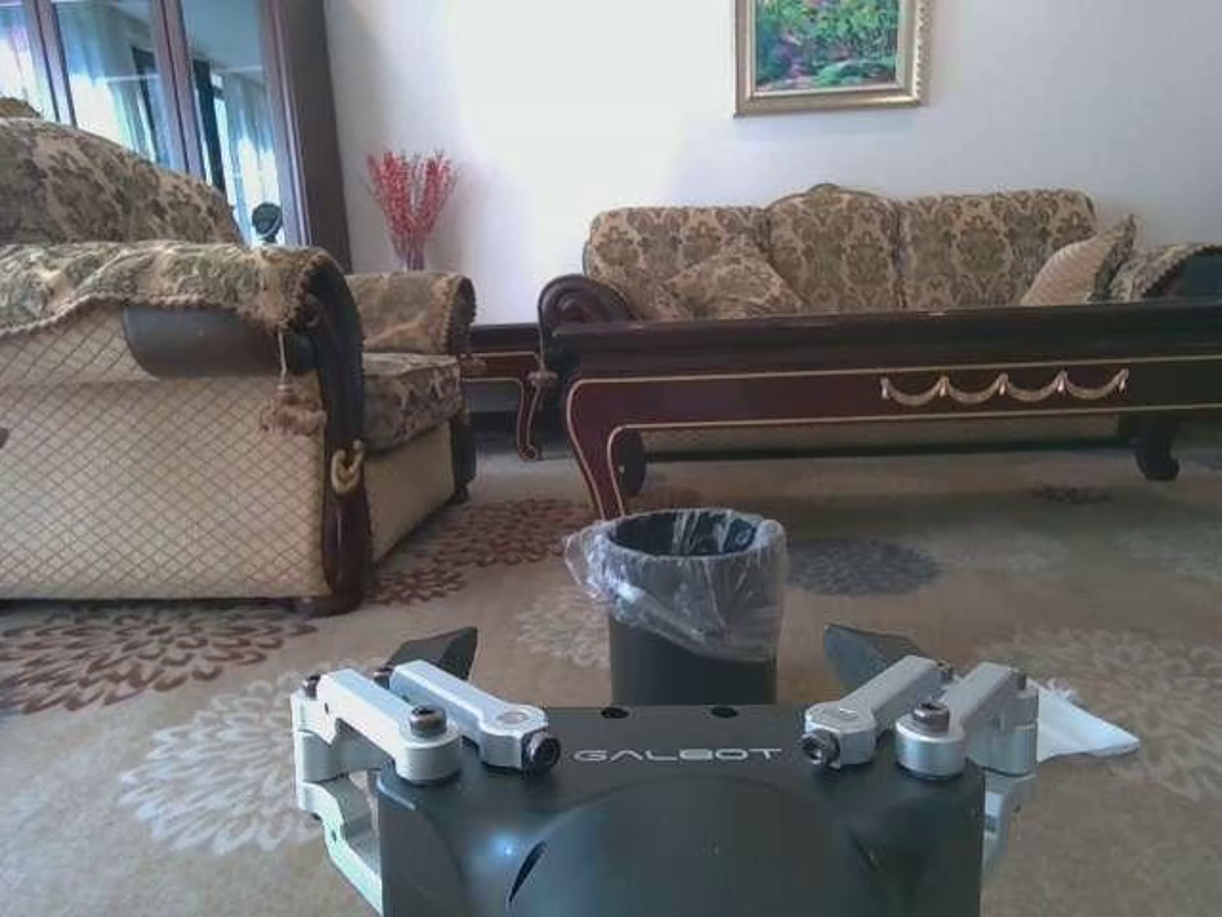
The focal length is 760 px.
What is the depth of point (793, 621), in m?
1.301
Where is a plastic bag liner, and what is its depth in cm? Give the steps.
Pixel: (694, 577)
Endpoints: (583, 584), (783, 584)
Span in the image = 783 − 583 = 200 px
Physical span ≈ 24.3 cm
Distance = focal length × physical span ÷ span in the image = 760 × 24.3 ÷ 200 = 92.3 cm
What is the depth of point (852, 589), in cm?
143.3
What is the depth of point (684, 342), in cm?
143.4
